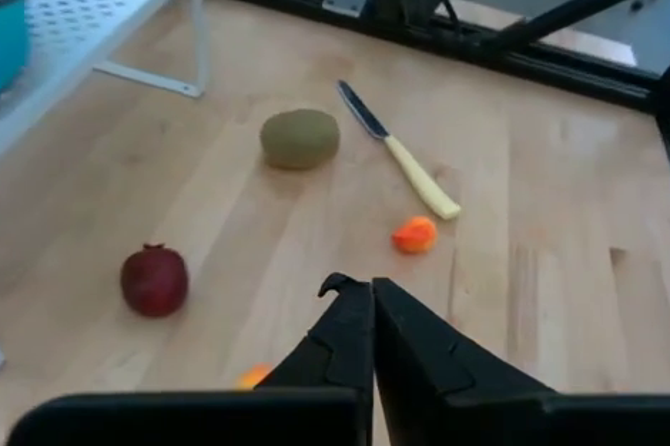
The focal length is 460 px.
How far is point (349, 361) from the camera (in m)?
0.066
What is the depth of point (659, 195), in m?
0.479
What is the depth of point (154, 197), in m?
0.384
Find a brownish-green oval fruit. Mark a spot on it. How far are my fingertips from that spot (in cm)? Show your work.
Where the fingertips would meet: at (367, 293), depth: about 11.0 cm
Brownish-green oval fruit: at (300, 134), depth: about 40.3 cm
Ahead = object depth - fingertip depth = 40.3 - 11.0 = 29.3 cm
Right of the fingertips: about -3.1 cm
Down from the fingertips: about -8.7 cm
Straight-line distance = sqrt(ahead^2 + right^2 + down^2) = sqrt(29.3^2 + (-3.1)^2 + (-8.7)^2) = 30.7 cm
